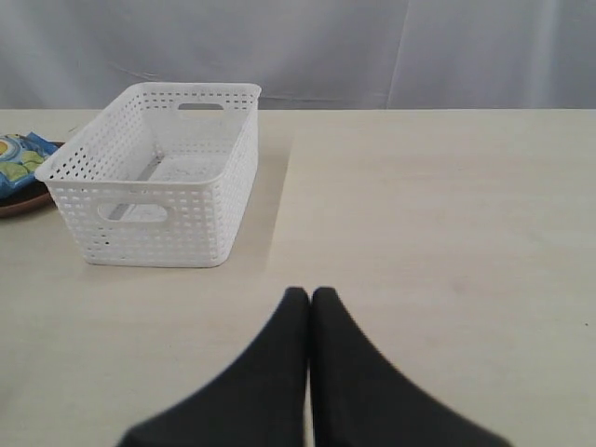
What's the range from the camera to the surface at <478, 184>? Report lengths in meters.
~0.497 m
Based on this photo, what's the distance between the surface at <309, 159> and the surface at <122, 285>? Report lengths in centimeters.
~26.4 cm
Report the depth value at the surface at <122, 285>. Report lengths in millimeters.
~381 mm
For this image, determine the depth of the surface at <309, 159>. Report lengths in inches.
~21.8 in
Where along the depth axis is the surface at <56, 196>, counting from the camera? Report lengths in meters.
~0.355 m
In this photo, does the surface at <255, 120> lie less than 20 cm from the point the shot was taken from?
no
